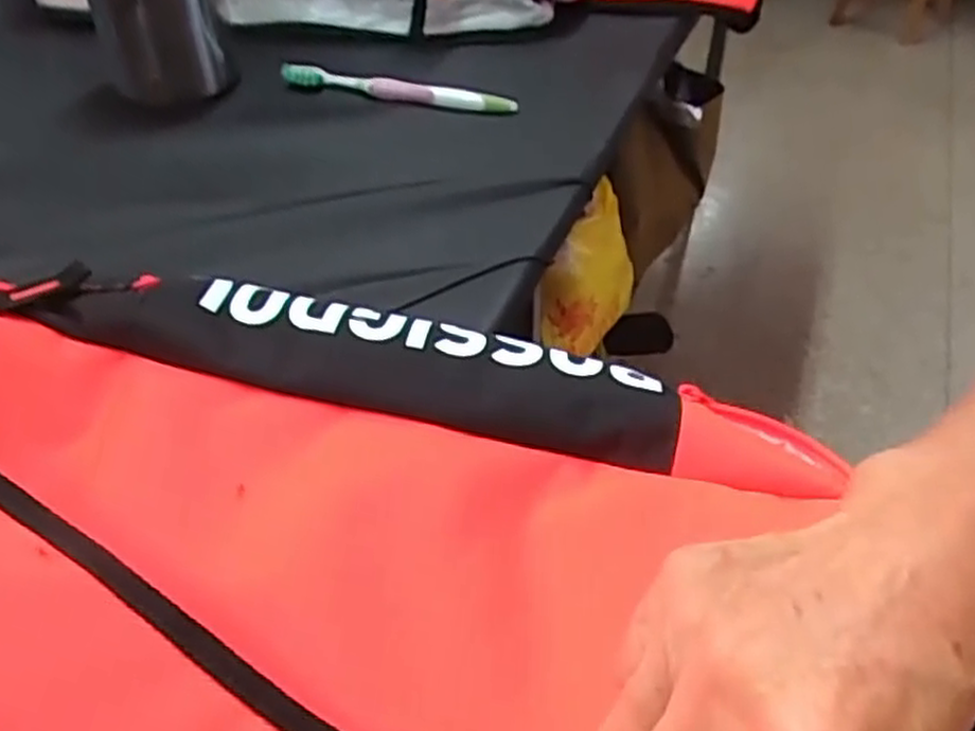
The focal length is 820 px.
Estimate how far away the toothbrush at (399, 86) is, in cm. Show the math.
Edges: (280, 73), (518, 109)
Actual size across the view ≈ 18.7 cm
Size in the image = √((518 - 280)² + (109 - 73)²) = 241 px
Distance = focal length × actual size / size in the image = 820 × 18.7 / 241 = 63.6 cm
